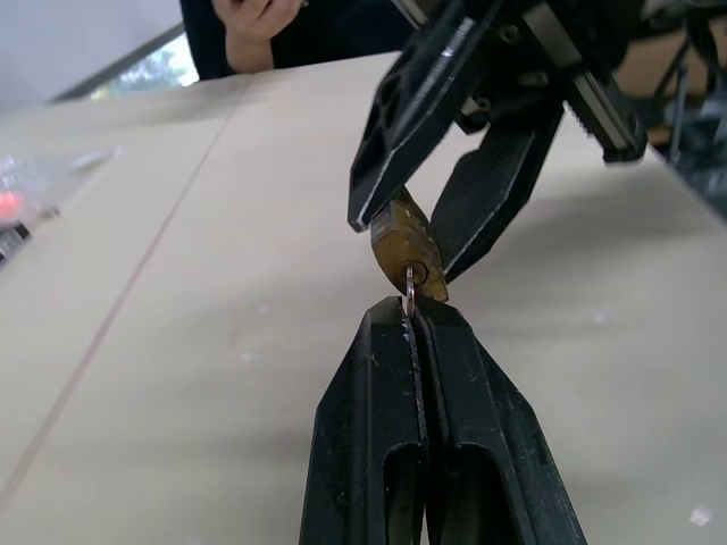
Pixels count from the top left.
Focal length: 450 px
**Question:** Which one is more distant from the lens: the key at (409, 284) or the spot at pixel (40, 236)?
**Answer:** The spot at pixel (40, 236)

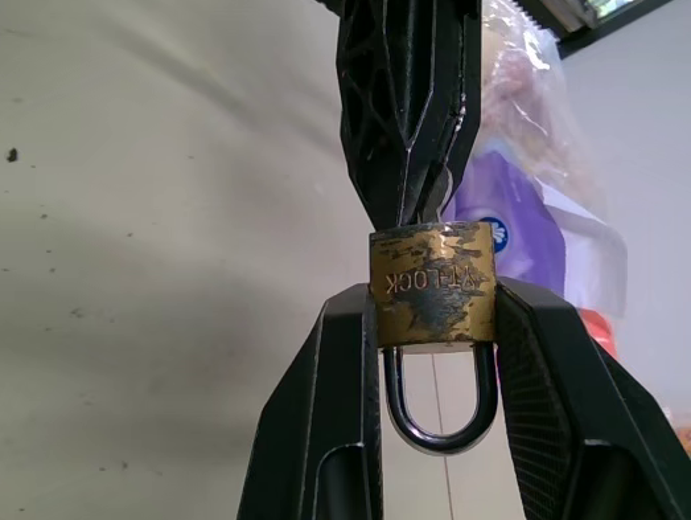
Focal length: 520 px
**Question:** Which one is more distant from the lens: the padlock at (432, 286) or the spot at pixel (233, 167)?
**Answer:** The spot at pixel (233, 167)

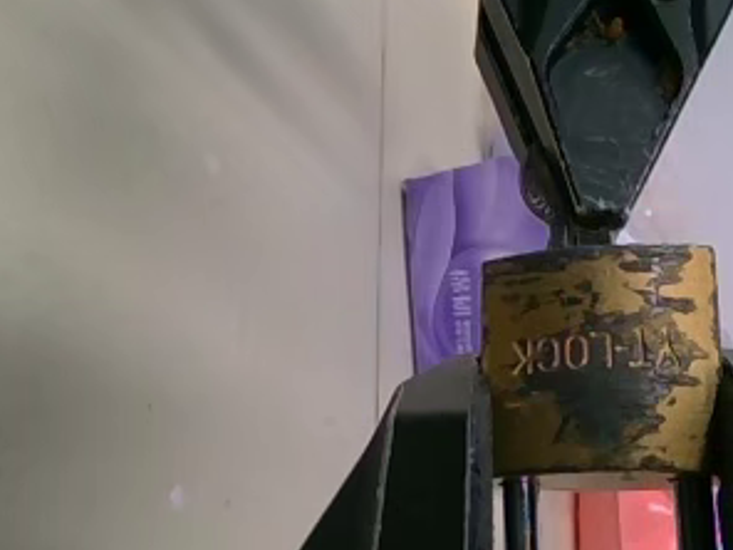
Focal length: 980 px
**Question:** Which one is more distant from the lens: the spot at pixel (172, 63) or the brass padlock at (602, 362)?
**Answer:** The spot at pixel (172, 63)

